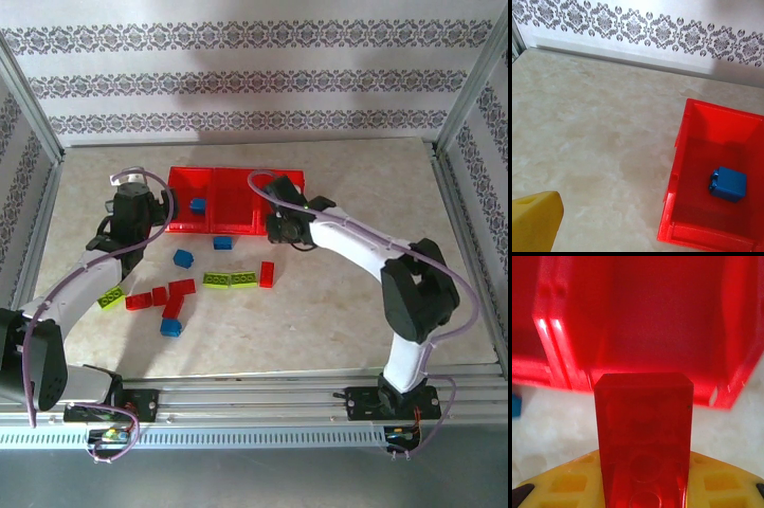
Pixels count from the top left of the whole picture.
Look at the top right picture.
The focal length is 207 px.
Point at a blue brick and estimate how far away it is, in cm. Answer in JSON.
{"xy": [728, 183], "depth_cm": 27.3}
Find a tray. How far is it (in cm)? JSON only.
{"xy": [725, 126], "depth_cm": 31.0}
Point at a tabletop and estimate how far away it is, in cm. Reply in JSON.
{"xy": [588, 136], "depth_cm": 33.2}
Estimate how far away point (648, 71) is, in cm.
44.4
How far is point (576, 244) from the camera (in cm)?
24.2
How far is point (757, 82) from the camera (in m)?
0.470
